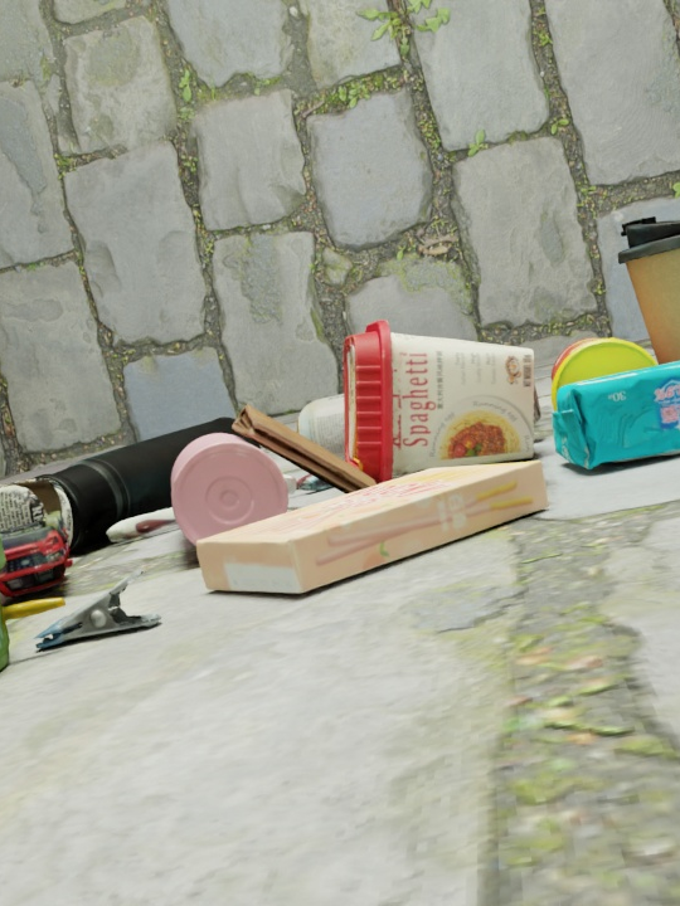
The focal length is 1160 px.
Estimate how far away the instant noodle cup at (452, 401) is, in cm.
81.4
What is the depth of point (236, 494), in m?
0.702
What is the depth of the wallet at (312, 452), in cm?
70.9
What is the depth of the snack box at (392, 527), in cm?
56.1
